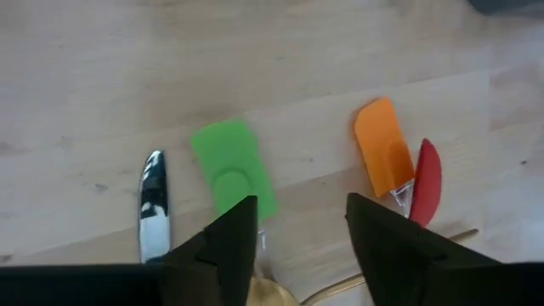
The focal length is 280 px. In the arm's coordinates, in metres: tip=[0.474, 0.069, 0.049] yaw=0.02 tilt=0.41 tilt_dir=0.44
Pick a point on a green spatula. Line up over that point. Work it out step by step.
Green spatula: at (231, 167)
Where the gripper would land: (262, 176)
Gap right in the picture ≈ -0.017 m
Gap up in the picture ≈ 0.007 m
Picture right, in the arm's axes = (cos(yaw), sin(yaw)) = (cos(0.02), sin(0.02)) = (1.000, 0.020)
Picture up, in the arm's axes = (-sin(yaw), cos(yaw)) = (-0.020, 1.000)
Move = gap right × picture right + gap up × picture up = -0.017 × (1.000, 0.020) + 0.007 × (-0.020, 1.000) = (-0.017, 0.007) m
Goal = tip + move = (0.474, 0.069) + (-0.017, 0.007) = (0.457, 0.076) m
Length of the move = √((-0.017)² + 0.007²) = 0.018 m
Already lined up (within 0.02 m)? 0.018 < 0.02, so yes
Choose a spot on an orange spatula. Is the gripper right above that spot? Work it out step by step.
Orange spatula: at (382, 157)
Where the gripper would land: (262, 176)
Gap right in the picture ≈ 0.079 m
Gap up in the picture ≈ 0.005 m
Picture right, in the arm's axes = (cos(yaw), sin(yaw)) = (cos(0.02), sin(0.02)) = (1.000, 0.020)
Picture up, in the arm's axes = (-sin(yaw), cos(yaw)) = (-0.020, 1.000)
Move = gap right × picture right + gap up × picture up = 0.079 × (1.000, 0.020) + 0.005 × (-0.020, 1.000) = (0.079, 0.007) m
Goal = tip + move = (0.474, 0.069) + (0.079, 0.007) = (0.553, 0.076) m
Length of the move = √(0.079² + 0.007²) = 0.079 m
Lined up (within 0.02 m)? 0.079 ≥ 0.02, so no
